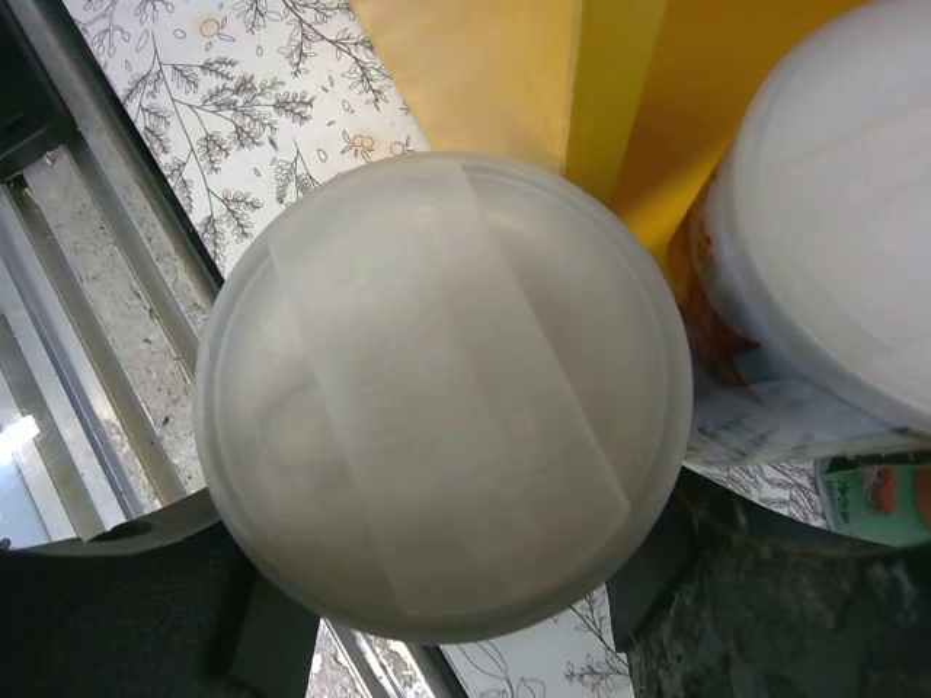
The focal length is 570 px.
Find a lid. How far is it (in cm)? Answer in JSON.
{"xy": [444, 396], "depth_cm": 7.1}
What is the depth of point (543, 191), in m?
0.079
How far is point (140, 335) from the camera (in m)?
0.215
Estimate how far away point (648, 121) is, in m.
0.202
